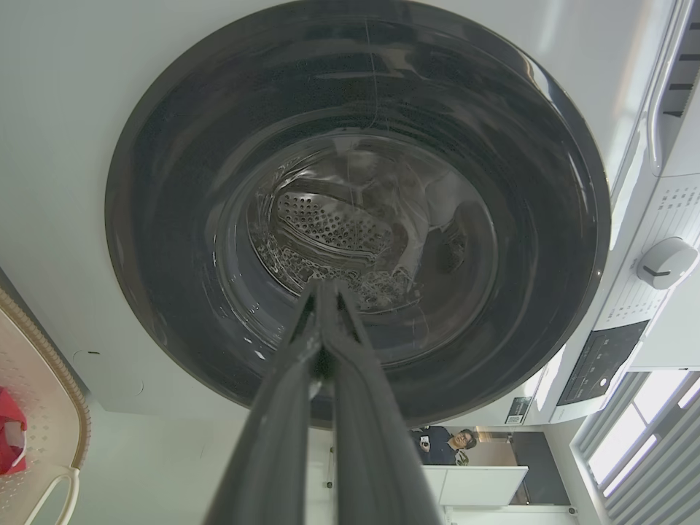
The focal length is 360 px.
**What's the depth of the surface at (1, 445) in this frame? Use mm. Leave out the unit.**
338

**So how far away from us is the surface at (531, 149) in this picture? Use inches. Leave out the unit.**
11.7

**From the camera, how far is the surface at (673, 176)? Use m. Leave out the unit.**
0.353

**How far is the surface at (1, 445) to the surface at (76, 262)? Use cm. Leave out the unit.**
22.0

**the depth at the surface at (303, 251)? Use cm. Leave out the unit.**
42.4

